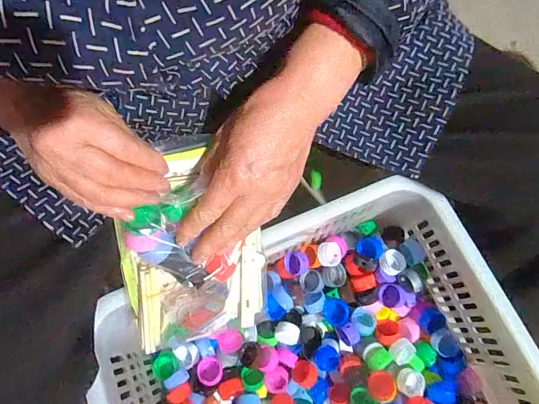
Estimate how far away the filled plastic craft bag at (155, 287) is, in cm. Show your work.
Edges: (164, 153), (211, 332)
Real size ≈ 18.1 cm
Size in the image = √((211 − 164)² + (332 − 153)²) = 185 px
Focal length ≈ 380 px
Distance = focal length × real size ÷ size in the image = 380 × 18.1 ÷ 185 = 37.2 cm
